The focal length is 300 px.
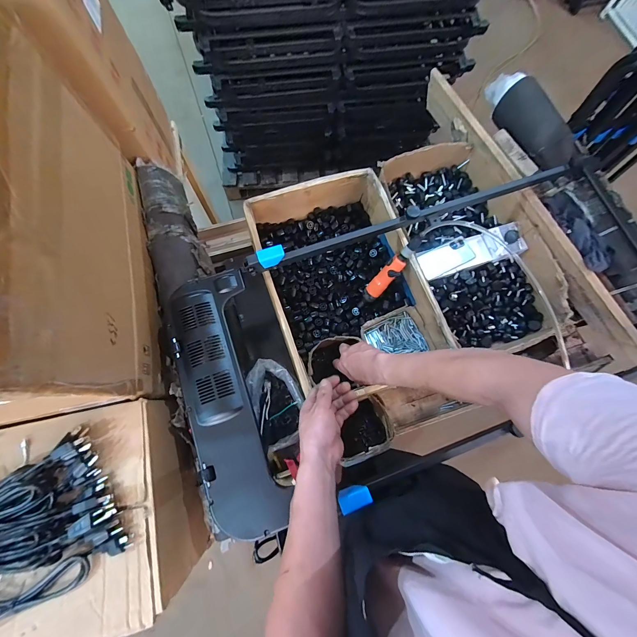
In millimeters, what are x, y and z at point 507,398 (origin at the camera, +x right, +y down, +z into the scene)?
(246, 105, 387)

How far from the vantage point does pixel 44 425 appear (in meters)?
0.528

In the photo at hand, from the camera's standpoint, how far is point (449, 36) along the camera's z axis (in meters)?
1.301

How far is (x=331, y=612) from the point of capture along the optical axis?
1.166 feet

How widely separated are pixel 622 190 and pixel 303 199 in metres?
2.021

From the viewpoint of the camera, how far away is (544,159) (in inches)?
32.51

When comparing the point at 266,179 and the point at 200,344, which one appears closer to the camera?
the point at 200,344

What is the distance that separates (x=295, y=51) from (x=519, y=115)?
786 millimetres

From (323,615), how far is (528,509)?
26.8cm

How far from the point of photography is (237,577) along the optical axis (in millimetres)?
1246

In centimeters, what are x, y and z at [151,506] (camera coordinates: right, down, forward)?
(-27.9, 31.5, 49.8)

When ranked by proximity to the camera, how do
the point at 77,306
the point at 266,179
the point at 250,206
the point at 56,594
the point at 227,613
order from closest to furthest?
the point at 77,306, the point at 56,594, the point at 250,206, the point at 227,613, the point at 266,179

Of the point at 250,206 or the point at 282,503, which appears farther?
the point at 250,206

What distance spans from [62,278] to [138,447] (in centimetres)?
30.4

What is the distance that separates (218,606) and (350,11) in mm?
2279

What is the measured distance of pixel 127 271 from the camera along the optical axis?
564mm

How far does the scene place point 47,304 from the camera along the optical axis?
366 millimetres

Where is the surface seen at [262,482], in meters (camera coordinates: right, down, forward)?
(-0.098, 0.288, 0.522)

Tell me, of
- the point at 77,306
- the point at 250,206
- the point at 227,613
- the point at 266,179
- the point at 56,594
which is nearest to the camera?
the point at 77,306

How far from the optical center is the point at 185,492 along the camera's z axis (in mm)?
604

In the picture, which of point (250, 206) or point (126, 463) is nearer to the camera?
point (126, 463)

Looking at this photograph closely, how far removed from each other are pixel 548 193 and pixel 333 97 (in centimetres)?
93.0

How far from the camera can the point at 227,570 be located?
4.098ft
